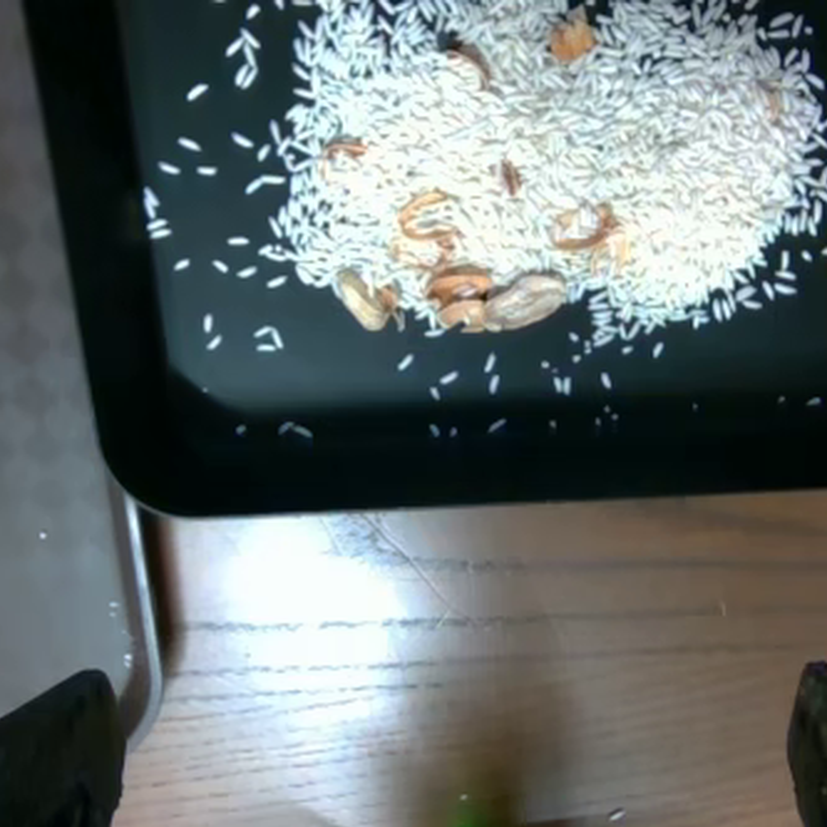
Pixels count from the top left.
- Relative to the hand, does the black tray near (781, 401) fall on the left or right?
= right
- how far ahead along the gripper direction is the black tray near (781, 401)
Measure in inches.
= 7.2
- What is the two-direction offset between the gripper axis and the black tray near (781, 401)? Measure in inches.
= right by 4.5, then down by 1.1
